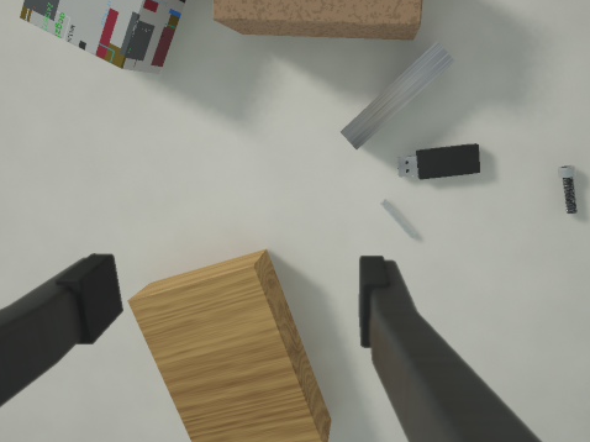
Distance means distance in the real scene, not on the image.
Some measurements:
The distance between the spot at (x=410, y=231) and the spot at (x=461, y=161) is 5.4 centimeters.
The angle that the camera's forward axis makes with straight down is 19°.
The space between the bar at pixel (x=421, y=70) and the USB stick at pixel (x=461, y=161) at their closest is 2.1 centimeters.
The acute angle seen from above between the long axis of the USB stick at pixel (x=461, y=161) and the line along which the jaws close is 8°.
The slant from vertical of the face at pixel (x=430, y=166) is 90°.
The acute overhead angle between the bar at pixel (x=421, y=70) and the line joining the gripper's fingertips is 43°.
